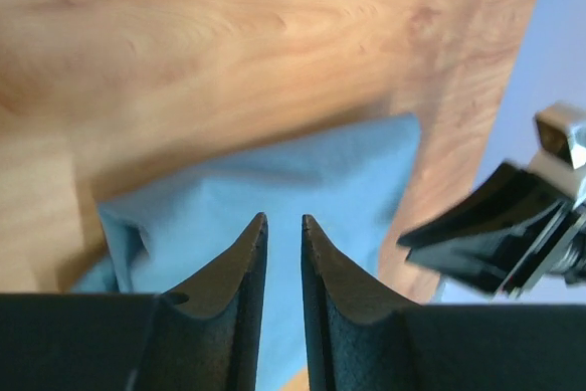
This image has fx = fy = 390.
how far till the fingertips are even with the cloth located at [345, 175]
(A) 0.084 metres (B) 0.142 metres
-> A
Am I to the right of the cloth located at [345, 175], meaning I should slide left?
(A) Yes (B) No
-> B
